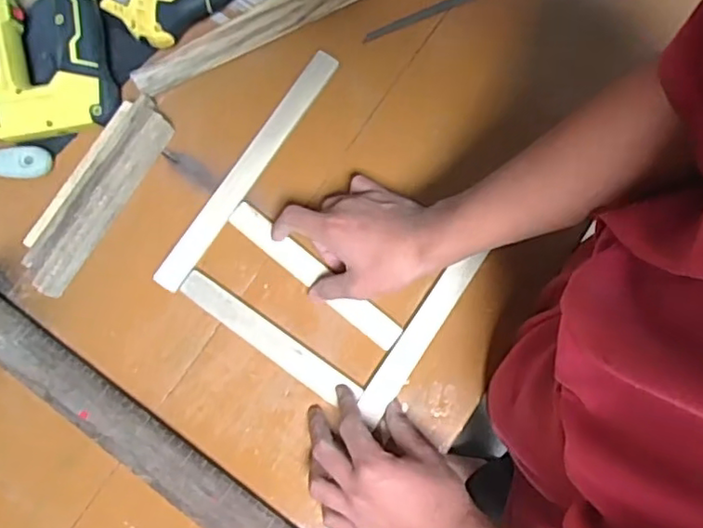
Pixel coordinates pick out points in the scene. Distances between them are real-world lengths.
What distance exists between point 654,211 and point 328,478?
0.336 metres

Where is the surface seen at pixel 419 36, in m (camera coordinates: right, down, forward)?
(0.072, -0.240, 0.657)

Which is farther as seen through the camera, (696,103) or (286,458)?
(286,458)

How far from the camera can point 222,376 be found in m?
0.604

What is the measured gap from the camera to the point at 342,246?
1.784ft

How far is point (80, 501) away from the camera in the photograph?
58.4 cm

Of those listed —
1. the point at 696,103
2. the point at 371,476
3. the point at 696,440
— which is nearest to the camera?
the point at 696,440

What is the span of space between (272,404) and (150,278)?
174mm

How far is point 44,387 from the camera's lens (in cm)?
58.9

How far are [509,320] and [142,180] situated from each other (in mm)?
394

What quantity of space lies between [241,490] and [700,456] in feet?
1.333

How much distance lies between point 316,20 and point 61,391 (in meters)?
0.453

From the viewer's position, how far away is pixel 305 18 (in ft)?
2.163

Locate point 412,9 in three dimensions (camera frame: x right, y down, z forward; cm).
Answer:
(6.7, -27.7, 67.7)

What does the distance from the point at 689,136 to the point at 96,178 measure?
517 mm

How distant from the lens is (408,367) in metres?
0.599

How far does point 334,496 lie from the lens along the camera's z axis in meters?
0.527

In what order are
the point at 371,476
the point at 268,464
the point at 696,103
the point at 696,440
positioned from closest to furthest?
1. the point at 696,440
2. the point at 696,103
3. the point at 371,476
4. the point at 268,464

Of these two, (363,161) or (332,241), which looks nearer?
(332,241)

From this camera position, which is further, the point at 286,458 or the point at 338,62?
the point at 338,62

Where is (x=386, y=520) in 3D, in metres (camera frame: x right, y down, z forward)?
(0.029, 0.207, 0.503)

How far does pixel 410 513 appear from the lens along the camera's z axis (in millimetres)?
490

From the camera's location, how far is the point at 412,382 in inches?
23.49
